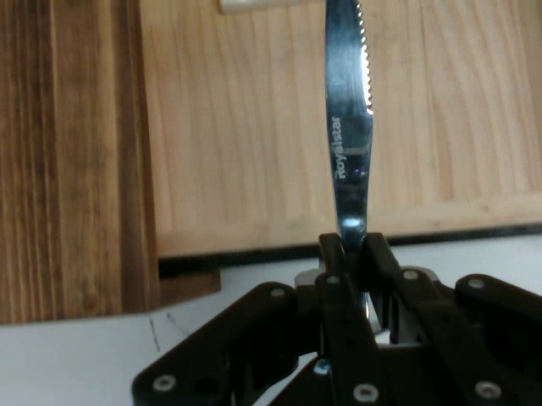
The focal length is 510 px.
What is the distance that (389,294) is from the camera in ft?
0.499

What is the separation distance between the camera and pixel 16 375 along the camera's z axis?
428 millimetres

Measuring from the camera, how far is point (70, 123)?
29.1cm

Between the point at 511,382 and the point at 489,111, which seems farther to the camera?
the point at 489,111

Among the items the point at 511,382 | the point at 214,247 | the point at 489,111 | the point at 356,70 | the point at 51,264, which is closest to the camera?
the point at 511,382

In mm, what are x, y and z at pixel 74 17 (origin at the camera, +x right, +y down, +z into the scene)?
(-113, -107, 297)

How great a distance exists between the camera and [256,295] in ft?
0.468

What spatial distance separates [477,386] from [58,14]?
29.7cm

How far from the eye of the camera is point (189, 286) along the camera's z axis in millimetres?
344

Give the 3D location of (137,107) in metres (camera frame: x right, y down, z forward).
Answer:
(-0.075, -0.053, 0.286)

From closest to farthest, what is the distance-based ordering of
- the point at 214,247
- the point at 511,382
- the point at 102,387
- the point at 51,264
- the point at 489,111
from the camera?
1. the point at 511,382
2. the point at 51,264
3. the point at 214,247
4. the point at 489,111
5. the point at 102,387

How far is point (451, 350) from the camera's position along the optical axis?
104 millimetres

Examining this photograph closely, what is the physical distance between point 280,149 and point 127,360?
209mm

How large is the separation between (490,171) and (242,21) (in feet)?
0.697

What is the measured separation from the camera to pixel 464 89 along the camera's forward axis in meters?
0.365

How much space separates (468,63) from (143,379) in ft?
1.104

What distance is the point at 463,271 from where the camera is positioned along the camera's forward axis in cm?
37.8

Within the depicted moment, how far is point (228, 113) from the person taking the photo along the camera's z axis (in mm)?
389

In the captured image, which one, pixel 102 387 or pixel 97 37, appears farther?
pixel 102 387

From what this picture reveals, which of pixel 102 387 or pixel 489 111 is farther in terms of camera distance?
pixel 102 387

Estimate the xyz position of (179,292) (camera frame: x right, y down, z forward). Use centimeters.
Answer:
(-5.8, 5.7, 32.5)

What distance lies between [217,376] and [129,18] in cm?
24.3

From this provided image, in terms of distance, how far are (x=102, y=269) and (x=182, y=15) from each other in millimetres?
221
